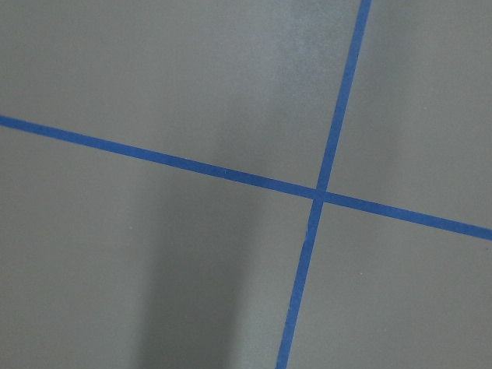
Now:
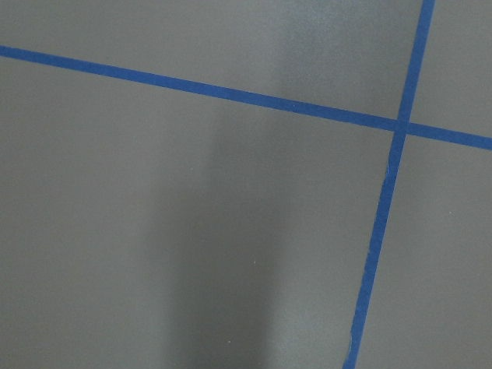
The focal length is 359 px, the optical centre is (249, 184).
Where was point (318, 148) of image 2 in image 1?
[246, 211]
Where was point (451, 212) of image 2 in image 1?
[360, 272]
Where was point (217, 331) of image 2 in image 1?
out of view
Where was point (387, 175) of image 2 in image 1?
[306, 238]
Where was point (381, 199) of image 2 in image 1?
[300, 259]
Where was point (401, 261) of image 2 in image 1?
[317, 314]
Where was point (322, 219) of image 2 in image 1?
[249, 275]
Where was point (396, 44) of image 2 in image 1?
[317, 122]
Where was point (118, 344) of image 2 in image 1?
out of view
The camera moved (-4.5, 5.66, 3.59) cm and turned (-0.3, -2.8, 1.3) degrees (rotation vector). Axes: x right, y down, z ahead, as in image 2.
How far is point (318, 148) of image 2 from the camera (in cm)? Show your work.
Same point in image 1: (246, 211)
Lens distortion: small
Corrected for the turn = (246, 211) rotated by (0.3, 2.8, -1.3) degrees = (264, 209)
Disparity in y = 209 - 148 = 61 px
Pixels from centre = 209 - 184 = 25 px
Depth = (focal length * move down - pixels from centre * move ahead) / disparity = (359 * 5.66 - 25 * 3.59) / 61 = (2031.94 - 89.75) / 61 = 1942.19 / 61 = 31.8 cm
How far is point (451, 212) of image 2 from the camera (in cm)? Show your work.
Same point in image 1: (360, 272)
Lens distortion: small
Corrected for the turn = (360, 272) rotated by (0.3, 2.8, -1.3) degrees = (381, 269)
Disparity in x = 381 - 451 = -70 px
Pixels from centre = 381 - 249 = 132 px
Depth = (focal length * move right - pixels from centre * move ahead) / disparity = (359 * (-4.5) - 132 * 3.59) / (-70) = (-1615.5 - 473.88) / (-70) = -2089.38 / (-70) = 29.8 cm
